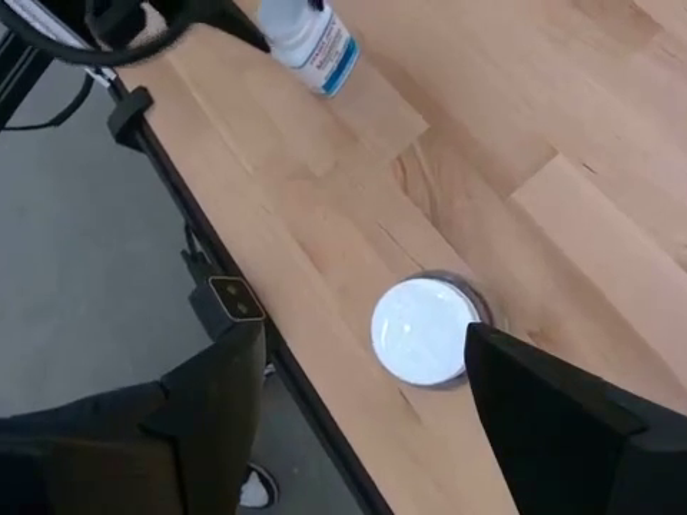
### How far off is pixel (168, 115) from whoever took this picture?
461 millimeters

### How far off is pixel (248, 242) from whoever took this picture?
402 millimeters

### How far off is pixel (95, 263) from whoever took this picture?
1757 millimeters

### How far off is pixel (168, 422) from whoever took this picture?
60 millimeters

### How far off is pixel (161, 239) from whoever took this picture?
1622 millimeters

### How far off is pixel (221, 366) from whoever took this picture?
78 millimeters

